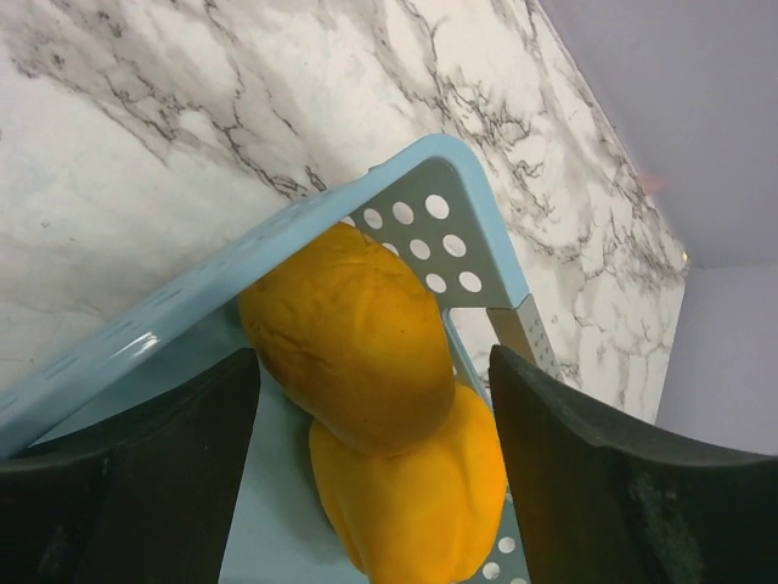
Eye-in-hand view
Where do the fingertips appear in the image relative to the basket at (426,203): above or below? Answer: Below.
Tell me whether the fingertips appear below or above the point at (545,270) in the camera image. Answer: Below.
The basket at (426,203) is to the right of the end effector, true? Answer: Yes
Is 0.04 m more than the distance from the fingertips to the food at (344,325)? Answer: Yes
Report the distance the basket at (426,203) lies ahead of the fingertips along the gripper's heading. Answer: 4.3 cm.
